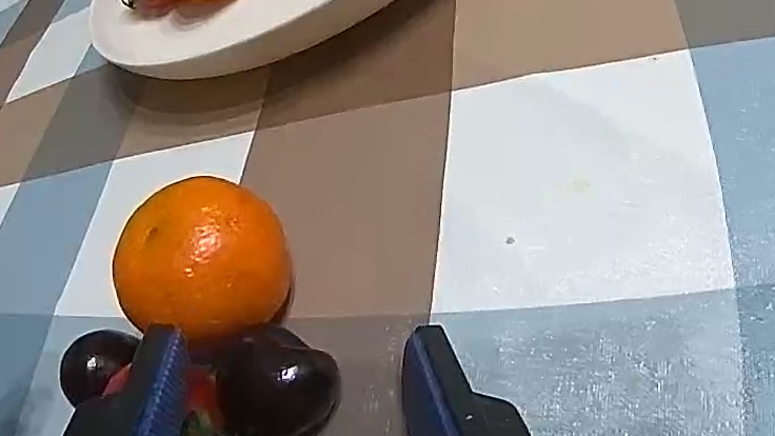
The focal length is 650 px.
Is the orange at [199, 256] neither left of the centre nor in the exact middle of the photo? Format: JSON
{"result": "no"}
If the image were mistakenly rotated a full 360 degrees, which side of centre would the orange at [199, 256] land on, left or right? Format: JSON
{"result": "left"}
